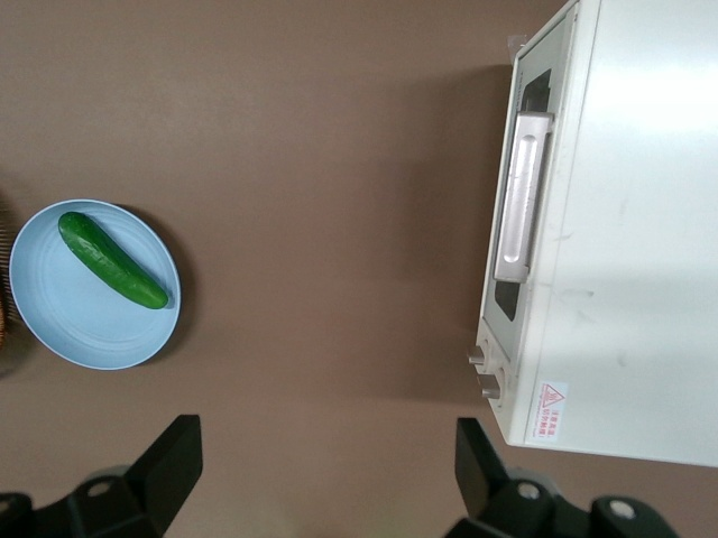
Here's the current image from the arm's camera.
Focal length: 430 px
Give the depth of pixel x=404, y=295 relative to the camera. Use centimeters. The camera is 55.5 cm from pixel x=404, y=295.
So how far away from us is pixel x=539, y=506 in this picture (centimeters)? Around 8.8 cm.
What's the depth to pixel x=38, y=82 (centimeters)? Looks like 52.3 cm.
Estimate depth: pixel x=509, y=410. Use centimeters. 37.1 cm, roughly.
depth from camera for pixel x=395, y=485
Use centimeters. Roughly 61.5 cm from the viewpoint.
